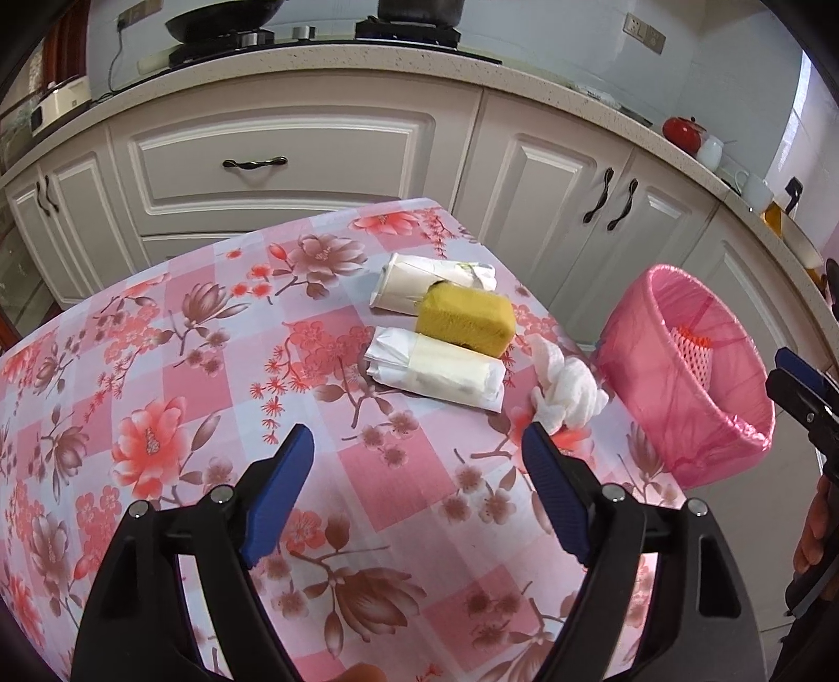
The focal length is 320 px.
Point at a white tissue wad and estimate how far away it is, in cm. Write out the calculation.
Position in the image: (409, 361)
Edges: (368, 349), (502, 387)
Span in pixels = √((502 - 368)² + (387 - 349)²) = 139 px
Actual span ≈ 9.1 cm
Distance = focal length × actual span / span in pixels = 320 × 9.1 / 139 = 20.9 cm
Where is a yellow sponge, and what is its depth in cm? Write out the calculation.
Position in the image: (470, 318)
Edges: (421, 302), (515, 332)
Span in pixels = √((515 - 421)² + (332 - 302)²) = 99 px
Actual span ≈ 6.7 cm
Distance = focal length × actual span / span in pixels = 320 × 6.7 / 99 = 21.7 cm
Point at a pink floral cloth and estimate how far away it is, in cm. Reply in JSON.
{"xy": [418, 560], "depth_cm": 15.7}
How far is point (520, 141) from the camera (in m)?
0.43
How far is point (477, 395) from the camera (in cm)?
20.7
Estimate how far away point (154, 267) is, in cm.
25.8
